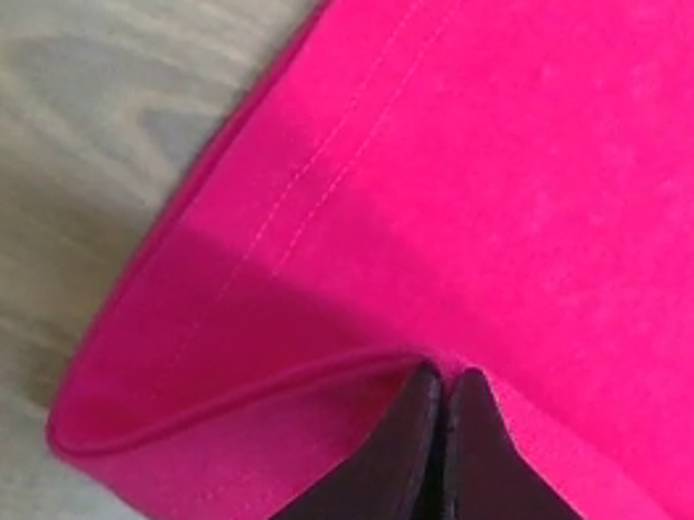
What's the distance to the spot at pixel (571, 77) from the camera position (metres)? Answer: 0.218
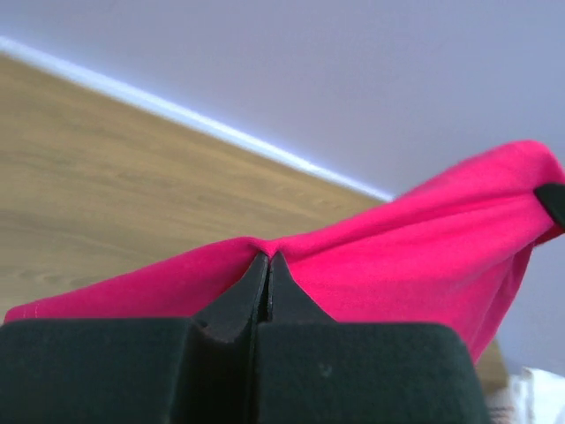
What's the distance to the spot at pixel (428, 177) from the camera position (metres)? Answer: 0.781
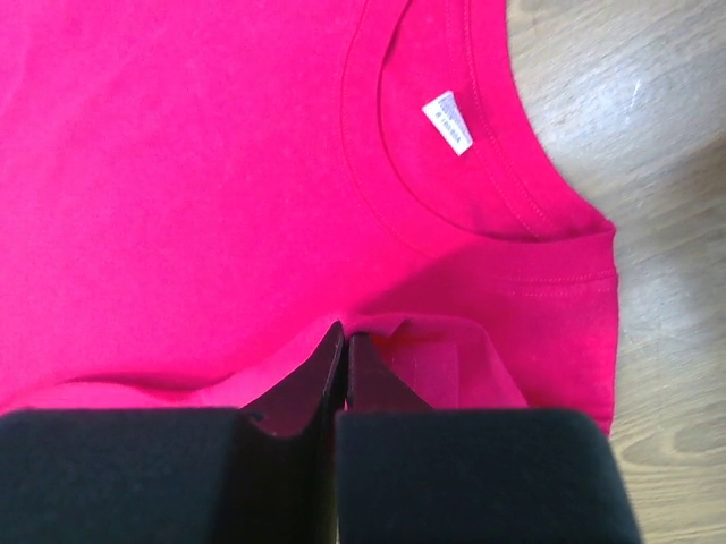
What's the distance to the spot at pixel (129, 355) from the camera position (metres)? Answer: 0.329
